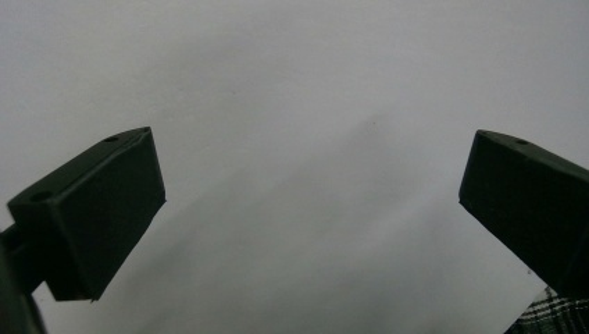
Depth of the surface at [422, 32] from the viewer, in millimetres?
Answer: 159 millimetres
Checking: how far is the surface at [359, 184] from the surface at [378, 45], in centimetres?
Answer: 7.4 centimetres
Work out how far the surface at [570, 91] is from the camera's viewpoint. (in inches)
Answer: 6.2 inches
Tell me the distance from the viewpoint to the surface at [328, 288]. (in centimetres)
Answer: 12.1 centimetres
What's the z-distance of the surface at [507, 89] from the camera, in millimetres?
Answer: 154 millimetres
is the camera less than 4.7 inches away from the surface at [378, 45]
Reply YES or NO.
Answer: NO
